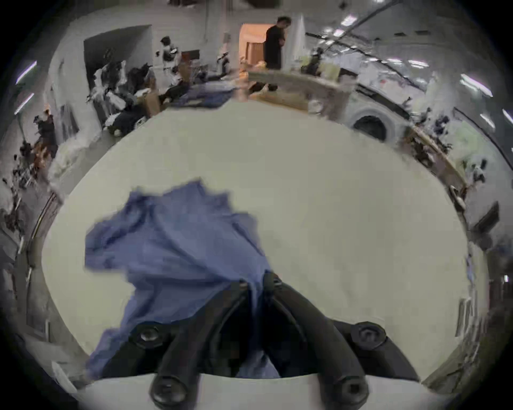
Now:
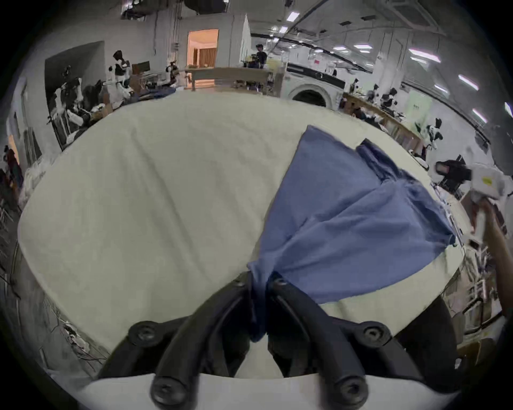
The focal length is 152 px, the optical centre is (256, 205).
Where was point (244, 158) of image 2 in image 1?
[326, 291]
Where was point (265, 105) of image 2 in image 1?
[339, 151]
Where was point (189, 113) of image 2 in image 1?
[252, 159]
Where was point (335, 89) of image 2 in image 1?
[400, 119]
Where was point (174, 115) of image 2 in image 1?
[234, 160]
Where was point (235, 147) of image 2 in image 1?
[318, 266]
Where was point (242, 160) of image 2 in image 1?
[324, 294]
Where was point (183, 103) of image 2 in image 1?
[241, 130]
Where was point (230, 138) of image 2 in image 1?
[313, 245]
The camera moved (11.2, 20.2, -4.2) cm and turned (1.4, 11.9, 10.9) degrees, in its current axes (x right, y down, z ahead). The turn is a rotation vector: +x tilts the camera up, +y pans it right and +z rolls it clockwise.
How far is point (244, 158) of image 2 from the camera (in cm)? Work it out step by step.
Same point in image 1: (326, 291)
Lens distortion: too large to triangulate
Estimated depth ≈ 25.8 cm
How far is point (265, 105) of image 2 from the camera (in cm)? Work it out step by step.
Same point in image 1: (339, 151)
Lens distortion: too large to triangulate
Estimated depth ≈ 55.4 cm
